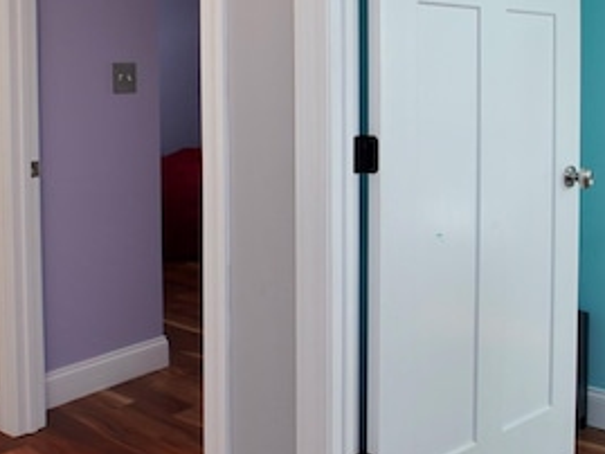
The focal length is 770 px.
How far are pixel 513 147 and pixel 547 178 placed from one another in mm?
204

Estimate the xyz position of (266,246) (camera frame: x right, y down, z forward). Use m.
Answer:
(-0.09, 0.04, 1.94)

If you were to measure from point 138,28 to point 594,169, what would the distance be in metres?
1.87

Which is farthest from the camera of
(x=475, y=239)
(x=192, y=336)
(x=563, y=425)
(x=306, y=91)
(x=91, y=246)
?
(x=192, y=336)

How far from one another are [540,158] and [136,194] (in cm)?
168

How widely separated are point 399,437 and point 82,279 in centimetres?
155

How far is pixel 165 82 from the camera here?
6718 mm

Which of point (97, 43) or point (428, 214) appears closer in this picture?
point (428, 214)

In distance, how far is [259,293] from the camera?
198 centimetres

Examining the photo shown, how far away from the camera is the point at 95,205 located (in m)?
3.06

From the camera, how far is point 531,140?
2.28 metres

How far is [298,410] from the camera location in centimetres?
194

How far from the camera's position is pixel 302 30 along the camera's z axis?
1.75 meters

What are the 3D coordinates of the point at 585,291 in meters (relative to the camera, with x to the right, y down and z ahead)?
(1.01, 0.21, 3.01)

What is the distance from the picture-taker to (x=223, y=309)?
203cm

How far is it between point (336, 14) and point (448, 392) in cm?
103

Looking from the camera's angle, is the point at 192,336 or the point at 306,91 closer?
the point at 306,91

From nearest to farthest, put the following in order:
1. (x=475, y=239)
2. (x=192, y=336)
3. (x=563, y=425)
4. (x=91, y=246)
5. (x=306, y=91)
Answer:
(x=306, y=91) < (x=475, y=239) < (x=563, y=425) < (x=91, y=246) < (x=192, y=336)

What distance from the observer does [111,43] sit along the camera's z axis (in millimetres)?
3022

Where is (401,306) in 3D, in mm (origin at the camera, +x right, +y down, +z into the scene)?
(230, 183, 1958)

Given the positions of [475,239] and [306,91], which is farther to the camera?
[475,239]

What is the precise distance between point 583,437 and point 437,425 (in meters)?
1.04

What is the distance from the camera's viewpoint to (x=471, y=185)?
2.10 metres
